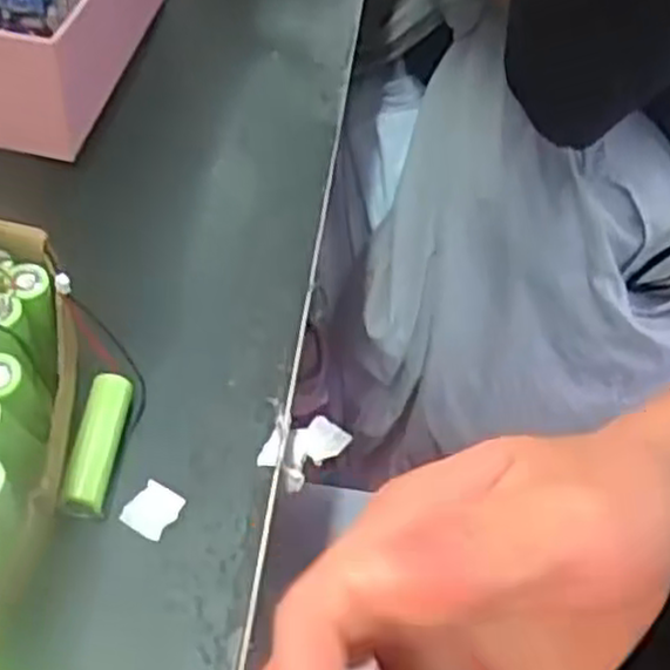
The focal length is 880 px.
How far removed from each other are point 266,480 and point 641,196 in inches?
17.25

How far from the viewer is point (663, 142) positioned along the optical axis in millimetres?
598

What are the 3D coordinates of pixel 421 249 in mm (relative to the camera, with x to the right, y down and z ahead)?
(60, -60, 643)

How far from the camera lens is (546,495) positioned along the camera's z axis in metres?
0.200

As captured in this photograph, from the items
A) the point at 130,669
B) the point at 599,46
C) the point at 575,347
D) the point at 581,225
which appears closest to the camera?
the point at 130,669

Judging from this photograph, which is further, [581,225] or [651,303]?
[651,303]

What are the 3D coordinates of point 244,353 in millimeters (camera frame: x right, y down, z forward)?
(-33, 7, 322)

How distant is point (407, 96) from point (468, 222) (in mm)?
123

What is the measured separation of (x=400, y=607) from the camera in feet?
0.571

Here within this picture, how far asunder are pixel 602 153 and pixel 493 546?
45.7 centimetres

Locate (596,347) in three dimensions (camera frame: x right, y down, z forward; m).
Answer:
(0.187, 0.011, 0.665)

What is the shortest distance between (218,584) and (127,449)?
2.23 inches

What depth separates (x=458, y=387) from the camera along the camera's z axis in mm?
692

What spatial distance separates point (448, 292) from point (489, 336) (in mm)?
44

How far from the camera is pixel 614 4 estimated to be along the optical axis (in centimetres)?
53.6

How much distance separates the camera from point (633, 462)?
8.70 inches

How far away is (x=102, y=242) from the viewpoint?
1.932ft

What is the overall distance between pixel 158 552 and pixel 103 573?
19 millimetres

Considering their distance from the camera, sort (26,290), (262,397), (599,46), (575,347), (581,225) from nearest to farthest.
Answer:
(26,290) → (262,397) → (599,46) → (581,225) → (575,347)

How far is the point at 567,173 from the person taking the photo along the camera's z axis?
599 millimetres

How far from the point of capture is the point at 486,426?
0.704 meters

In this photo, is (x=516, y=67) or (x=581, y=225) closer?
(x=516, y=67)

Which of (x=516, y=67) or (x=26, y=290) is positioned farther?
(x=516, y=67)
